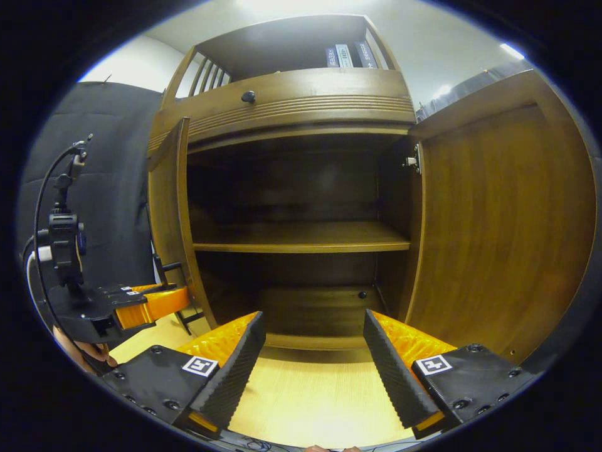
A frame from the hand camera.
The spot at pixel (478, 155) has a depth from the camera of 11.6 centimetres.
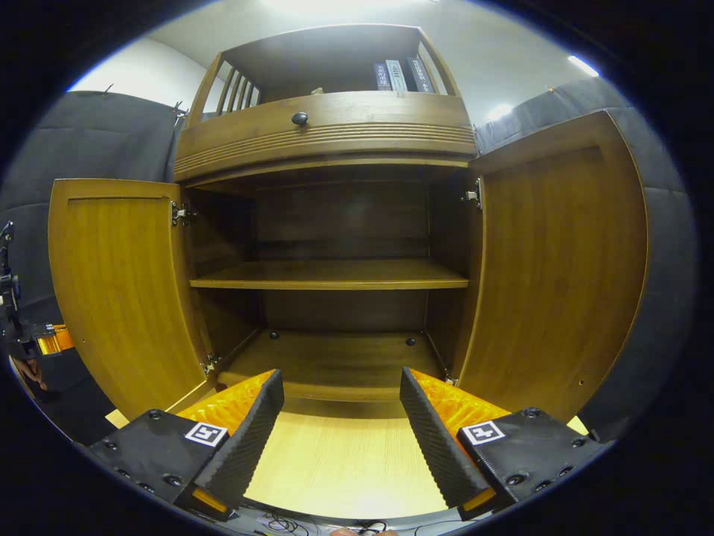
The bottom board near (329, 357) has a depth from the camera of 64.1 centimetres.
